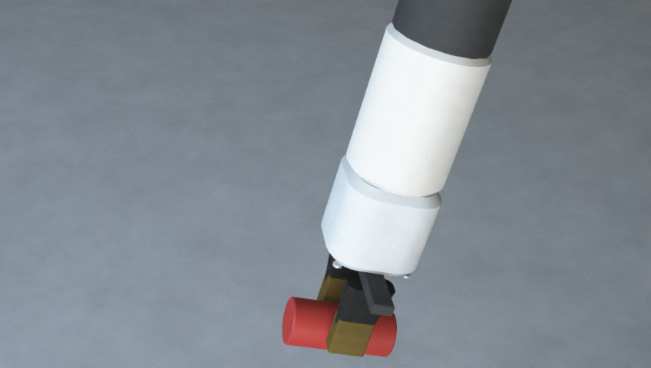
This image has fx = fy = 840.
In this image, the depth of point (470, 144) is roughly 108.5 centimetres.
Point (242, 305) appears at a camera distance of 80.7 centimetres.
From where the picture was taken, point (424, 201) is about 40.2 centimetres away.
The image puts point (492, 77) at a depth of 125.5 centimetres.
